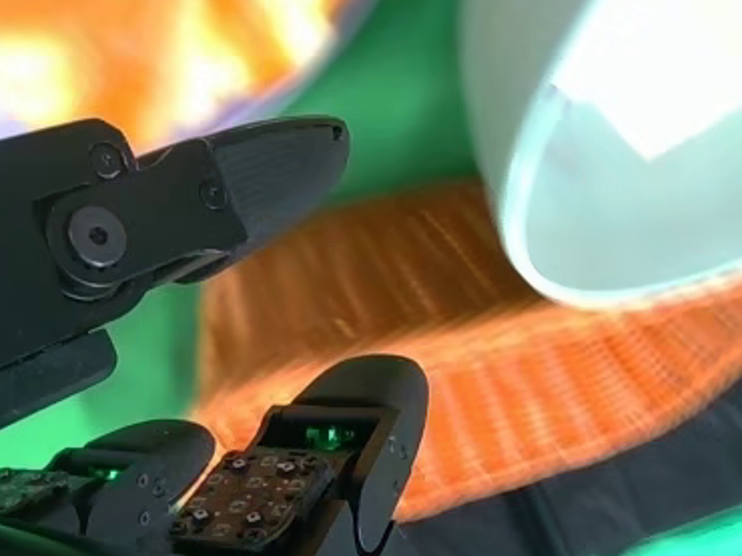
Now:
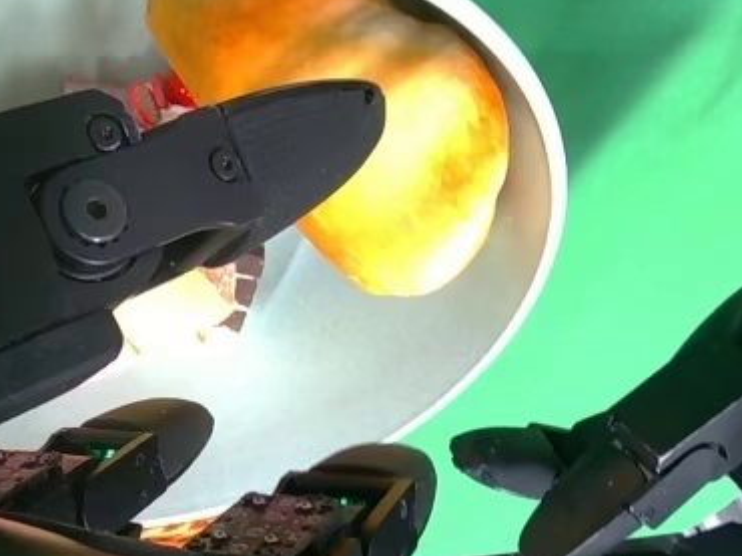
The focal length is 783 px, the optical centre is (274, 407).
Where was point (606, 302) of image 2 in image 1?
out of view
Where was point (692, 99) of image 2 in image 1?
out of view
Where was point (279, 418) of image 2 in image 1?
out of view
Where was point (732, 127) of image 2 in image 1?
out of view
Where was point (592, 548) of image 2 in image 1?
out of view
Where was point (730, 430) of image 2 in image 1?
out of view
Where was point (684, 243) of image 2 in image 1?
out of view
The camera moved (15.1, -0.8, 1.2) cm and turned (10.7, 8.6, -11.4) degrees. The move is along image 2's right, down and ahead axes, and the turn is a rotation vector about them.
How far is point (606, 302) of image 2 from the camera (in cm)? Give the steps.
Match in image 1: out of view, so can't triangulate
Depth by eye ≈ 39.7 cm
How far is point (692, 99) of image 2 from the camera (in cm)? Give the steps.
Match in image 1: out of view, so can't triangulate
Depth by eye ≈ 29.5 cm
